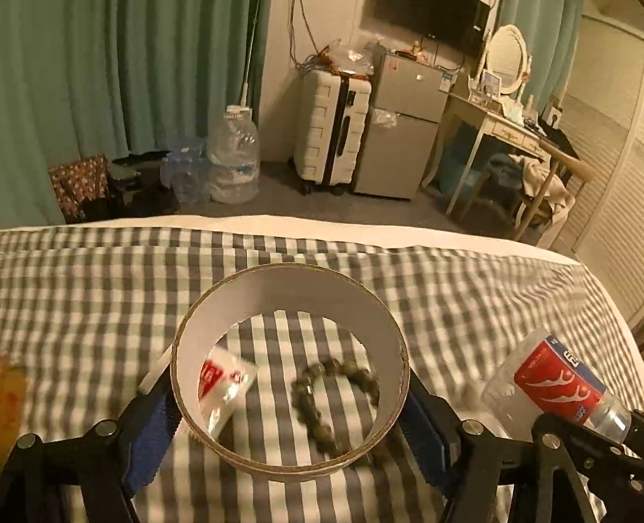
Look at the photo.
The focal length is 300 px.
am i right that the spot at pixel (479, 104) is further from camera than the spot at pixel (365, 326) Answer: yes
The spot at pixel (467, 354) or the spot at pixel (358, 68): which one is nearer the camera? Answer: the spot at pixel (467, 354)
What's the camera depth reading for the spot at pixel (197, 146)? Measure in centimetres. Answer: roughly 128.7 centimetres
Calculate the distance from the spot at pixel (197, 146) to the spot at pixel (467, 354). Measure in centimetres. Answer: roughly 141.8 centimetres
Find the real distance, not the image one, between the spot at pixel (365, 326) and the spot at pixel (479, 104). Measure in centimetres. Answer: roughly 181.3 centimetres
Based on this photo, what's the distance between the spot at pixel (325, 200) and the spot at pixel (181, 407)? Measure in centimetres. Answer: roughly 148.4 centimetres
Need depth of the spot at pixel (325, 200) from the camera. Measure in centimetres. Answer: roughly 151.8 centimetres
